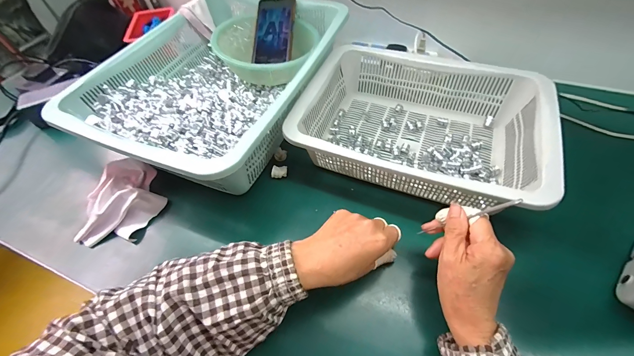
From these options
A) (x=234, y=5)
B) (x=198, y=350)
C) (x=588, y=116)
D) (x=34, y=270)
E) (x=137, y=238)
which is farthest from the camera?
(x=34, y=270)

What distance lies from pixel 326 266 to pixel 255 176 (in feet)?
0.650

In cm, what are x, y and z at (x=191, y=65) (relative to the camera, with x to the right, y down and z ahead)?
(-25.9, -23.4, 57.6)

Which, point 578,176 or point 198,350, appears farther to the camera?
point 578,176

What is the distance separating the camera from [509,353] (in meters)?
0.234

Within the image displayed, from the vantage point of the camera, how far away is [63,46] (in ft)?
1.991

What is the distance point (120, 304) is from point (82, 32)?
27.45 inches

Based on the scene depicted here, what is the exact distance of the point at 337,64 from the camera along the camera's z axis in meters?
0.465

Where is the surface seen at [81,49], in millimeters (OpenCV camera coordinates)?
(-551, -302, 653)

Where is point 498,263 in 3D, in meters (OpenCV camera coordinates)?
(0.157, 0.074, 0.240)

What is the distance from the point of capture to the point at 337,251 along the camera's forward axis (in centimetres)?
27.6

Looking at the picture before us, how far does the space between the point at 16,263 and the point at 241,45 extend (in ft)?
5.728

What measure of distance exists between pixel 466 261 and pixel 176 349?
0.891 feet

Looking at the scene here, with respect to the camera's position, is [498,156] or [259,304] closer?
[259,304]

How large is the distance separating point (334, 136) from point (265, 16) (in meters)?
0.284

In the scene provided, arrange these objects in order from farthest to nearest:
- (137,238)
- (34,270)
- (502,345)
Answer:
(34,270) → (137,238) → (502,345)

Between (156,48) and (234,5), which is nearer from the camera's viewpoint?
(156,48)

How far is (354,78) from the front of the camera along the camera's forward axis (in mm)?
508

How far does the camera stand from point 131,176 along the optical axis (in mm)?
419

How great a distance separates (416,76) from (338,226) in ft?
1.211

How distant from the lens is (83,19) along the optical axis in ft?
2.077

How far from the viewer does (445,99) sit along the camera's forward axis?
0.505 metres

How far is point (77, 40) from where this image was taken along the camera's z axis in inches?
24.96
